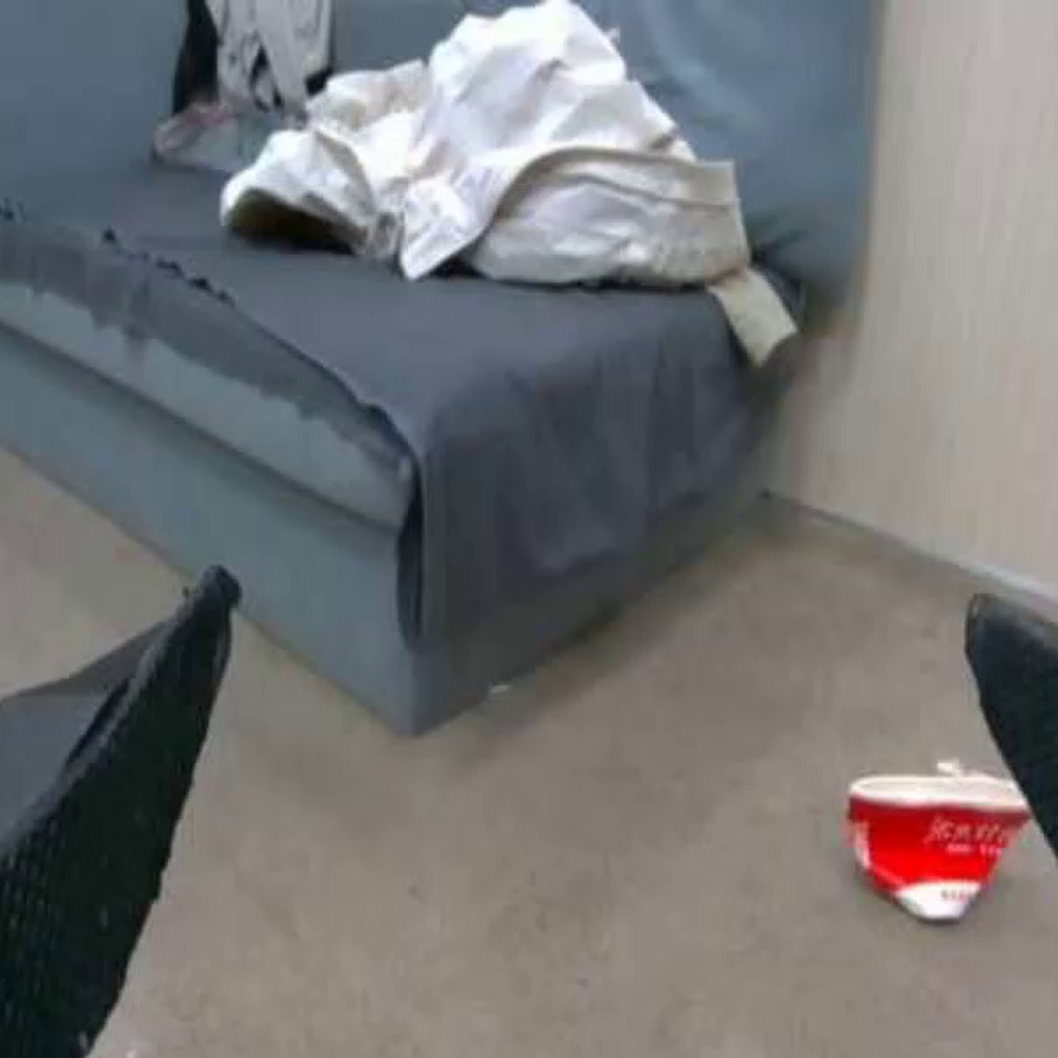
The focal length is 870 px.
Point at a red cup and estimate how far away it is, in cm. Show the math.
Pixel: (933, 836)
Edge pixels: (860, 781), (993, 868)
Span in pixels = √((993 - 860)² + (868 - 781)²) = 159 px
Real span ≈ 12.3 cm
Distance from the camera = focal length × real span / span in pixels = 870 × 12.3 / 159 = 67.3 cm
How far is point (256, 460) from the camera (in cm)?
87.8
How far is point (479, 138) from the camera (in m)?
0.969
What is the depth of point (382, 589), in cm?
80.5
